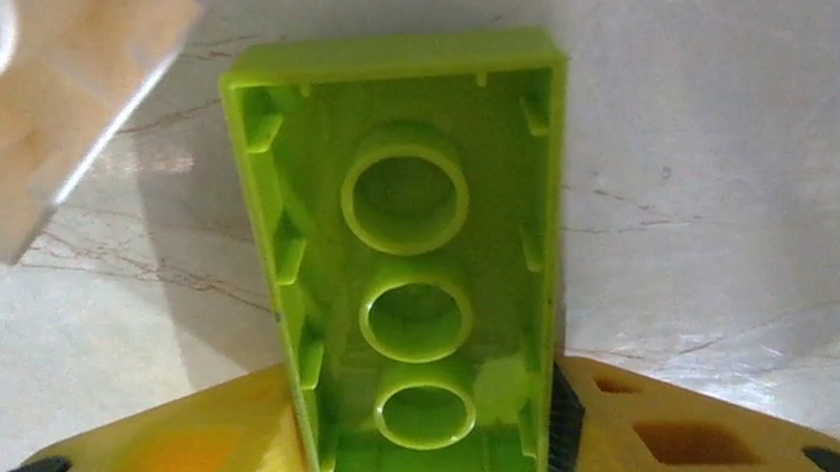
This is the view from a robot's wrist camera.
vertically in the picture, does the lime green lego @ (409, 253) go down or up to reach the cream lego @ (41, 20)?
A. down B. up
B
The cream lego @ (41, 20) is the destination. Which way should the lime green lego @ (409, 253) be pushed: left or right?
A. left B. right
A
The lime green lego @ (409, 253) is where the cream lego @ (41, 20) needs to go. Does it have to move closer to the camera or farther from the camera?
A. closer B. farther
B
